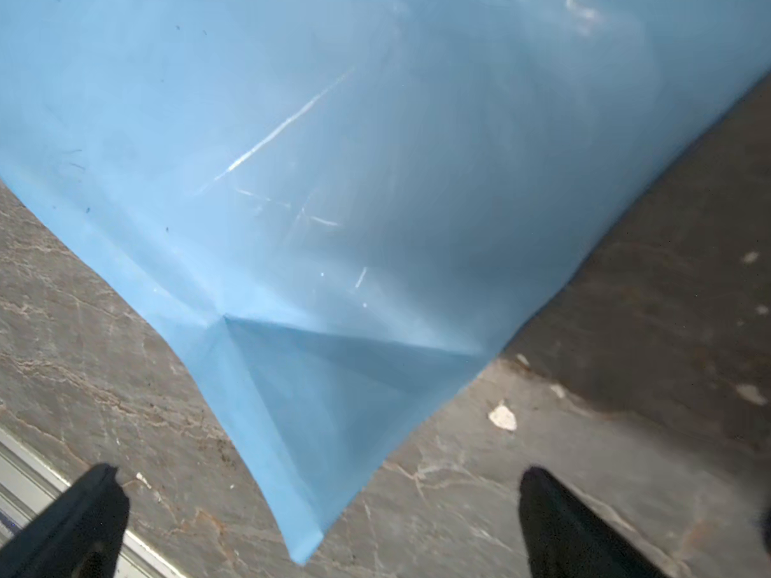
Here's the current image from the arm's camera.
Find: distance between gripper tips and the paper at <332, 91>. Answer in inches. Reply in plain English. The distance from the fingertips to the paper at <332, 91> is 3.6 in.
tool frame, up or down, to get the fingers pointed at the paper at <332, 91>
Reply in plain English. For pointing at the paper at <332, 91>, the required vertical shift in the end effector's frame is up.
